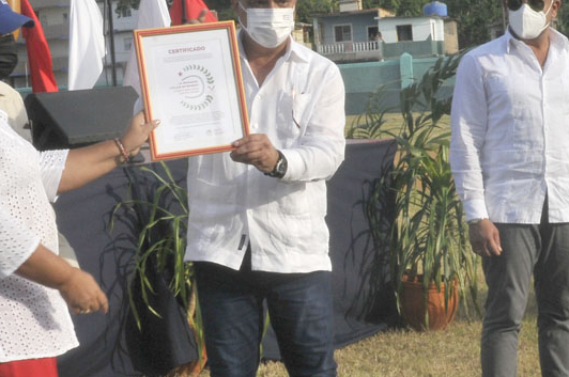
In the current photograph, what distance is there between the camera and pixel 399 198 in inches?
256

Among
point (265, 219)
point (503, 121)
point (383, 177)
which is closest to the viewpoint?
point (265, 219)

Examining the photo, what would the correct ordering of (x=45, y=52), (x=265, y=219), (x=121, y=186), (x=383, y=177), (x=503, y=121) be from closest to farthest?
(x=265, y=219), (x=503, y=121), (x=121, y=186), (x=383, y=177), (x=45, y=52)

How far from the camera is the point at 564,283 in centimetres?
418

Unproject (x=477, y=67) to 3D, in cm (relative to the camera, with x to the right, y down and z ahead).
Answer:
(76, -48, 409)

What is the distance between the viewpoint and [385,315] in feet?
21.4

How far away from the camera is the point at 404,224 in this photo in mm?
6432

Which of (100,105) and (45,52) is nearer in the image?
(100,105)

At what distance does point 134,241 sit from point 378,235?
1696 mm

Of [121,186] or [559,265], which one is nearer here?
[559,265]

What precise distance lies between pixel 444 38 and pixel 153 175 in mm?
68956

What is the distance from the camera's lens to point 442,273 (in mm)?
6450

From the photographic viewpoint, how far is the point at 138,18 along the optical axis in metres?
10.1

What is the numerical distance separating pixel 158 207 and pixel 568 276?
7.23 ft

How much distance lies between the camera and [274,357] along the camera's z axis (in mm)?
5785

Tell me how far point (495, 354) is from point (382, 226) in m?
2.28

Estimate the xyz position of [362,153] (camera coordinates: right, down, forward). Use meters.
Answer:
(0.47, -0.22, 6.31)

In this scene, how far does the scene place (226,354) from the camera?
332cm

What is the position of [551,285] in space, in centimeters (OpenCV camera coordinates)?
(108, 39, 421)

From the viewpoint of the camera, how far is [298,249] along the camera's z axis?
326cm

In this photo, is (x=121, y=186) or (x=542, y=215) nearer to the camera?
(x=542, y=215)

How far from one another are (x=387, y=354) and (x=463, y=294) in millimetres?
747

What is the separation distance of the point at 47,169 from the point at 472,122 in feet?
6.28
